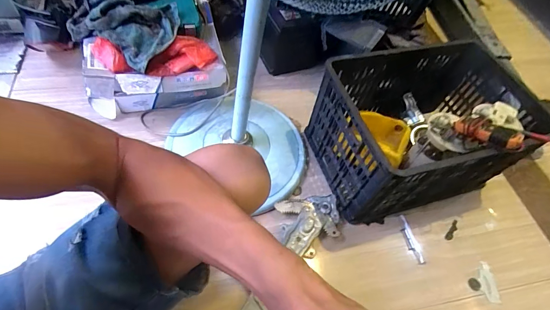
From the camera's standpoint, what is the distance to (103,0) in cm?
81.1

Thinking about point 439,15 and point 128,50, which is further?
point 439,15

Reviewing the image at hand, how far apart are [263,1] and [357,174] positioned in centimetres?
44.2

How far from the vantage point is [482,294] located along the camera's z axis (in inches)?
30.90

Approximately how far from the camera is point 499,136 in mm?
701

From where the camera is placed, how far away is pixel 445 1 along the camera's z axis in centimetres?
149.8

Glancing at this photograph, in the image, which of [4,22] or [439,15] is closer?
[4,22]

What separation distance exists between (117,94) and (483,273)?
1.040 metres

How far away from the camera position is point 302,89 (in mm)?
1077

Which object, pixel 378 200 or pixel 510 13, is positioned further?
pixel 510 13

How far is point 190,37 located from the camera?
0.869 meters

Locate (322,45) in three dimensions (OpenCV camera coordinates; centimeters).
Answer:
(15.9, -36.6, 105.1)

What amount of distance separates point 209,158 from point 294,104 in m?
0.717

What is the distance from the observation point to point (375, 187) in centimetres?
68.9

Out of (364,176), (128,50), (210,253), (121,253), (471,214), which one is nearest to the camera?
(210,253)

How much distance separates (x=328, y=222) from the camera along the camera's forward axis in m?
0.803

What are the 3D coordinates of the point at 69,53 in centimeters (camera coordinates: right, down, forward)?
(-62.7, -30.8, 93.4)

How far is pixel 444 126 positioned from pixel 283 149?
40.1cm

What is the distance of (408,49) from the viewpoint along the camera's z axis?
825mm

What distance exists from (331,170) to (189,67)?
0.484 metres

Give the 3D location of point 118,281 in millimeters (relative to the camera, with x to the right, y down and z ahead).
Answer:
(-171, 138, 344)

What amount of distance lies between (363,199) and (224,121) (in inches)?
17.00

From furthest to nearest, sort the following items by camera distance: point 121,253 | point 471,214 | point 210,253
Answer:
point 471,214
point 121,253
point 210,253
